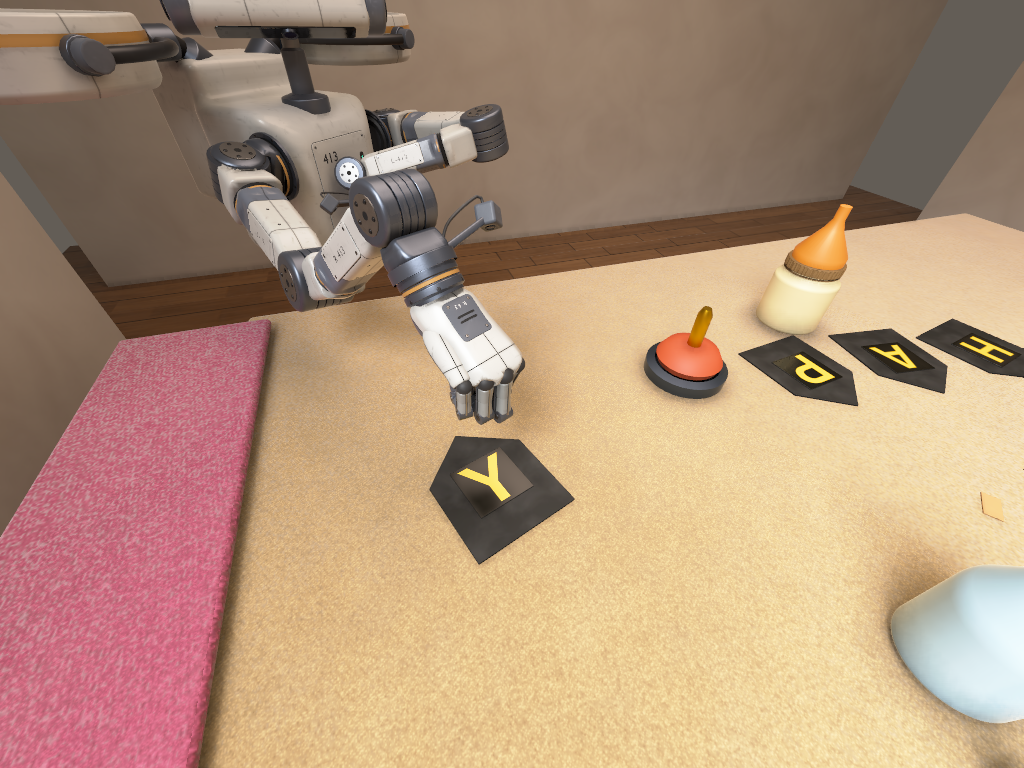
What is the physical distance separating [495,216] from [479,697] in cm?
43.6

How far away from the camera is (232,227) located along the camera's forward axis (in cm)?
220.3

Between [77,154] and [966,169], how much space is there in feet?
15.605

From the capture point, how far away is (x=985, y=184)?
2.450 metres

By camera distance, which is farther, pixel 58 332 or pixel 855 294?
pixel 58 332

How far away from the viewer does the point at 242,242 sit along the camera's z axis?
226.4cm

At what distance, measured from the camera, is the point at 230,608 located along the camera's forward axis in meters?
0.383

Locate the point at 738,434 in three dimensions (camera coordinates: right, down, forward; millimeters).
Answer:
(303, 68, 552)

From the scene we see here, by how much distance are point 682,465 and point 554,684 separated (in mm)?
286

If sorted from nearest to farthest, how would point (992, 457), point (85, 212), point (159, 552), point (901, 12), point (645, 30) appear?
1. point (159, 552)
2. point (992, 457)
3. point (85, 212)
4. point (645, 30)
5. point (901, 12)

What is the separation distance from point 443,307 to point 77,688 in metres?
0.414

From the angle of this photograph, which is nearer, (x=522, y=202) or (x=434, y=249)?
(x=434, y=249)

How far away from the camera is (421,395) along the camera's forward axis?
0.597m

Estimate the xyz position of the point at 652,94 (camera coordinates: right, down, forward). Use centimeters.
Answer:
(83.3, -171.6, 244.7)

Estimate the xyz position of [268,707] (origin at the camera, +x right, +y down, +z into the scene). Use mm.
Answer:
(-195, 258, 330)

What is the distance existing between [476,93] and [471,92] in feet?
0.089

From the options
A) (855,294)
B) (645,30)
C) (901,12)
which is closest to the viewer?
(855,294)

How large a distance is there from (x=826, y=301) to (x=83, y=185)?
113.78 inches

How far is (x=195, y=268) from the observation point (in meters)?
2.273

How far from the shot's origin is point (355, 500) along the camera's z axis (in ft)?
1.538

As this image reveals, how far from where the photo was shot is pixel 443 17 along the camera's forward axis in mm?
1928

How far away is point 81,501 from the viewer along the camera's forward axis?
0.440 metres

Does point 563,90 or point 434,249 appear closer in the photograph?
point 434,249
